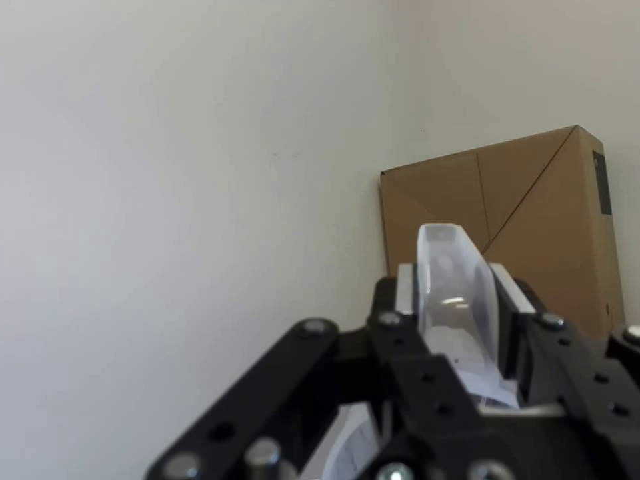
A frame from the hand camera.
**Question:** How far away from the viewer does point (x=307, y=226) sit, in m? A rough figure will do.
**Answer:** 0.92

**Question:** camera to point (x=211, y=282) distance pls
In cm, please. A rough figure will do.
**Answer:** 73

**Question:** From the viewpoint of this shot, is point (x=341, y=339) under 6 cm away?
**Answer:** No.

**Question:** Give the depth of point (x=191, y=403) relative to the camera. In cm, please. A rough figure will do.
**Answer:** 68

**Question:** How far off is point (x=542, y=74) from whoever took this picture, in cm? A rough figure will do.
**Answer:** 114

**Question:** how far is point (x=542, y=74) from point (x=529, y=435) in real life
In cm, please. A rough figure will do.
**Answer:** 124

